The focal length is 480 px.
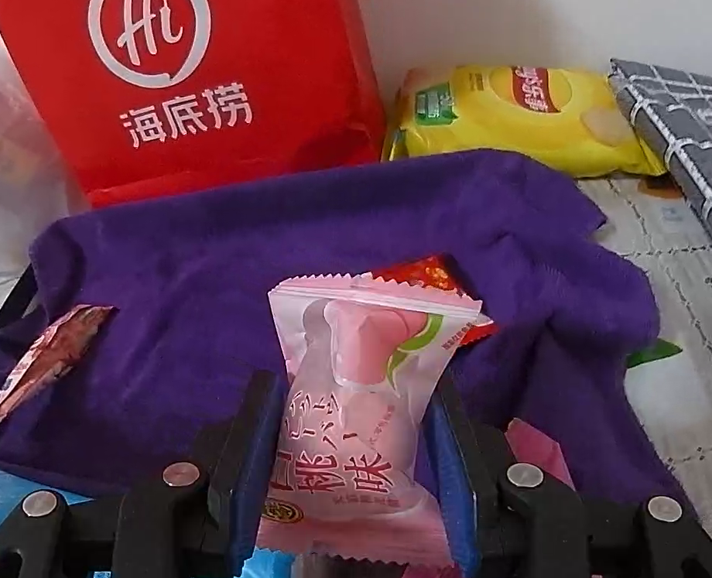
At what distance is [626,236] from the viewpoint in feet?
0.790

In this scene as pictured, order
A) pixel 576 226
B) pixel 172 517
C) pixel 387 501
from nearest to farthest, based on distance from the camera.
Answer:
1. pixel 172 517
2. pixel 387 501
3. pixel 576 226

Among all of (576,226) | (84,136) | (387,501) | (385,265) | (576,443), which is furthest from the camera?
(84,136)

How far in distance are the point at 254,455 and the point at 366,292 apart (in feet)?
0.136

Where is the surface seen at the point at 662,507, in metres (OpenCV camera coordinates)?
(0.053, 0.039, 0.065)

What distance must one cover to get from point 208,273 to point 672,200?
298 millimetres

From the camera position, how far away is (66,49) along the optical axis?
0.231 meters

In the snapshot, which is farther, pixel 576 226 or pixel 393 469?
pixel 576 226

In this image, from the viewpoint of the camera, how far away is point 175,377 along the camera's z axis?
0.775ft

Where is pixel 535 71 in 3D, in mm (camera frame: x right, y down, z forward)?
(130, -156, 302)

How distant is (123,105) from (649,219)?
33.4 cm

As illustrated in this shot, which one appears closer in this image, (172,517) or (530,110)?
(172,517)

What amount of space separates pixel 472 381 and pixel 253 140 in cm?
18.8

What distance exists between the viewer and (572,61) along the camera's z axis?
0.338 metres

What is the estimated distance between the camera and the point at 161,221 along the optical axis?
1.000 feet

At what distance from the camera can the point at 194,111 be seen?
10.36 inches

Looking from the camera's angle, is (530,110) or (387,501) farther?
(530,110)

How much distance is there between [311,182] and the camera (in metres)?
0.283

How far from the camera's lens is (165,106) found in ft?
0.859

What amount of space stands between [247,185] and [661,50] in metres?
0.367

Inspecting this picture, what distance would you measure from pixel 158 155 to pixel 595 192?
11.28 inches

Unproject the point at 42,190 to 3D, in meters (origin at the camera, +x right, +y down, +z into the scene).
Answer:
(-0.253, -0.076, 0.319)

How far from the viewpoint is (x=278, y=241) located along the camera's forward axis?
29.4 centimetres
